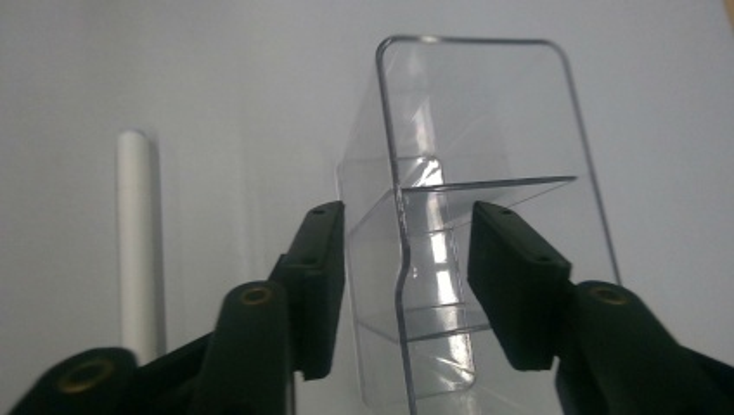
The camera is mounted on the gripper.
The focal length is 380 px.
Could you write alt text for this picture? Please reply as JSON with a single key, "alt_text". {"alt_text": "Two dark gripper fingers in front of a clear divided container, with a white stick-like object to the left on a pale surface."}
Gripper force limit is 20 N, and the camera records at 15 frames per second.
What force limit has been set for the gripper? The gripper force limit is set to 20 N.
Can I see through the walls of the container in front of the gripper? Yes, its walls are transparent.
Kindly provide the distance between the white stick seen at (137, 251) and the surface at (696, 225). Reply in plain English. About 33.2 cm apart.
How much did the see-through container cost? I can't tell its price from the photo.
